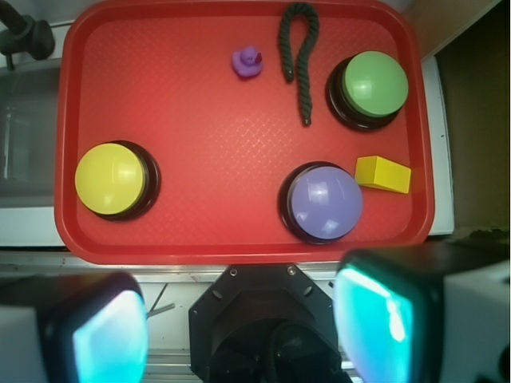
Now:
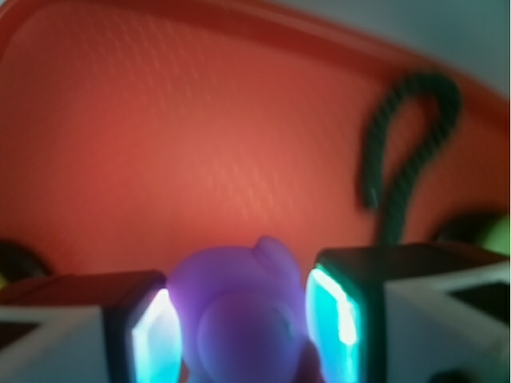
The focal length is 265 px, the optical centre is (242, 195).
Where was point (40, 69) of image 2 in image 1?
[113, 60]
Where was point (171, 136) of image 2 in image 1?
[188, 71]
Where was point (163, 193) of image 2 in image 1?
[193, 98]
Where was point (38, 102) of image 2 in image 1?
[118, 76]
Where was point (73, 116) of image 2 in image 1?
[138, 76]
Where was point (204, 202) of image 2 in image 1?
[213, 96]
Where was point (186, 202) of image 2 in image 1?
[205, 98]
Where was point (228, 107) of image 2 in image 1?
[211, 49]
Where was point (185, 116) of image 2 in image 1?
[192, 60]
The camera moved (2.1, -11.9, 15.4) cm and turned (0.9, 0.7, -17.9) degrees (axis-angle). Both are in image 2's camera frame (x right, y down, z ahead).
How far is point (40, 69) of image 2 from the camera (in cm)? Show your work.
In image 1: (113, 60)
Lens distortion: too large to triangulate
Estimated depth: about 14.6 cm
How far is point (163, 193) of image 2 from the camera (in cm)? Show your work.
In image 1: (193, 98)
Lens distortion: small
Without the rotation = (193, 98) rotated by (-0.9, -0.7, 17.9) degrees = (221, 92)
Parallax in y = 92 - 193 = -101 px
Pixels from centre = 92 - 195 = -103 px
Depth = (focal length * move down - pixels from centre * move ahead) / parallax = (265 * (-11.9) - (-103) * 15.4) / (-101) = (-3153.5 - (-1586.2)) / (-101) = -1567.3 / (-101) = 15.5 cm
